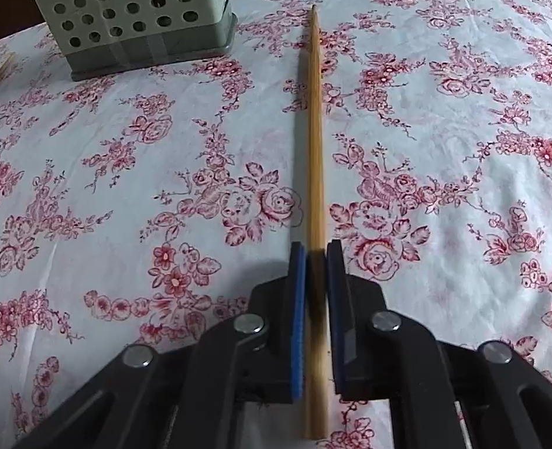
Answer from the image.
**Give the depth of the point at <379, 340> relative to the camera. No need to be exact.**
8 cm.

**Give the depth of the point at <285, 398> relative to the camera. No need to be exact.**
7 cm.

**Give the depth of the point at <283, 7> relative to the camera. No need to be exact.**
24 cm.

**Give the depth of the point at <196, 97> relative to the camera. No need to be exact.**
19 cm.

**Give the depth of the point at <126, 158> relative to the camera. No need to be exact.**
17 cm.

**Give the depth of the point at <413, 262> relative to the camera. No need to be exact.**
13 cm.

